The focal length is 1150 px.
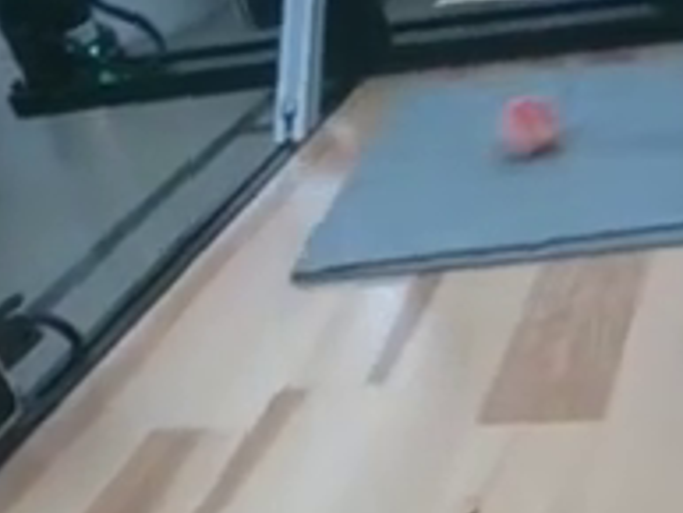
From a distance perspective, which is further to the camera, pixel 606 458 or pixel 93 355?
pixel 93 355

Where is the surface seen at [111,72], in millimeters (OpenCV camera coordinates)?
(-161, -130, 887)

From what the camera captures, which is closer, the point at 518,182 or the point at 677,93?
the point at 518,182

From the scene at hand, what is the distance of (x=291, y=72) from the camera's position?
0.729 m

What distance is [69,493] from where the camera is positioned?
1.392 feet

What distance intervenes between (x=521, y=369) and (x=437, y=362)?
3.6 cm

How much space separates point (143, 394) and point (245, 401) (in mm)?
51

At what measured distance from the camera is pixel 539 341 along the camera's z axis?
0.431 m

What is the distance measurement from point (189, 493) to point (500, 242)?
0.184 meters

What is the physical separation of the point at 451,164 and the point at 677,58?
0.541 ft

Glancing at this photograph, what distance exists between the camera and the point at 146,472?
423mm

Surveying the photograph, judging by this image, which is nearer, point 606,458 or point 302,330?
point 606,458

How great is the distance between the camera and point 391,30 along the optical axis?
78.9 cm

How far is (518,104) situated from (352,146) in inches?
4.79

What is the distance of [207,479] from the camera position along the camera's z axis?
407 mm

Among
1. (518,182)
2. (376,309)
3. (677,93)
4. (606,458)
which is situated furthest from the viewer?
(677,93)

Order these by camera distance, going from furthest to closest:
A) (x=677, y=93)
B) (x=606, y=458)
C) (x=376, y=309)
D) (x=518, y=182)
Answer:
1. (x=677, y=93)
2. (x=518, y=182)
3. (x=376, y=309)
4. (x=606, y=458)

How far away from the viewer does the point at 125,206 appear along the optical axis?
2.229 ft

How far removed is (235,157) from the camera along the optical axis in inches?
27.95

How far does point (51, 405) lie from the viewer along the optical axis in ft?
1.586

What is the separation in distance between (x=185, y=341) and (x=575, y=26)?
36.2 centimetres

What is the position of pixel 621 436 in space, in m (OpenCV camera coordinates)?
(0.092, 0.059, 0.365)

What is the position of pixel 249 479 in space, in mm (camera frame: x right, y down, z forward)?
(-31, 77, 400)
